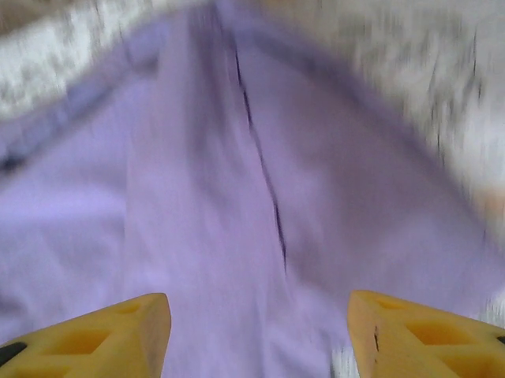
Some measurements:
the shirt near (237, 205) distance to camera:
20.0 cm.
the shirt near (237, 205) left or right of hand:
Left.
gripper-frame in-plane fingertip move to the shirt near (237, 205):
Left: 1.2 cm; down: 2.2 cm.
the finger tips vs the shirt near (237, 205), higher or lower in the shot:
Lower.
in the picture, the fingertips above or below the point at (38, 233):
Below.
